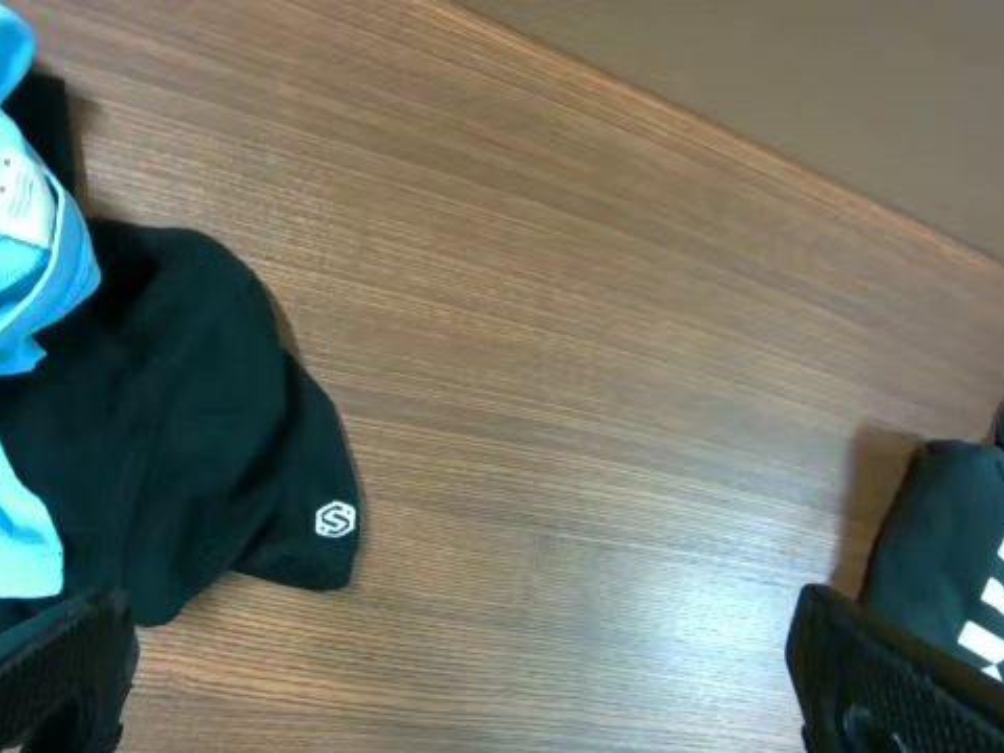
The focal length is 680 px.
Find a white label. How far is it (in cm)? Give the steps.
Position in the image: (17, 206)
Edge pixels: (10, 235), (34, 161)
Apparent size = √((34 - 10)² + (235 - 161)²) = 78 px
Real size ≈ 2.7 cm
Depth = focal length · real size / apparent size = 680 · 2.7 / 78 = 23.5 cm
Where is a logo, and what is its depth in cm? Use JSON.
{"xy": [333, 526], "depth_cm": 31.0}
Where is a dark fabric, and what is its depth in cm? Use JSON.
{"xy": [170, 436], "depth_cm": 27.6}
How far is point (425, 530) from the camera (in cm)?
34.5
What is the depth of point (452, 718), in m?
0.337
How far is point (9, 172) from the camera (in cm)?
22.0
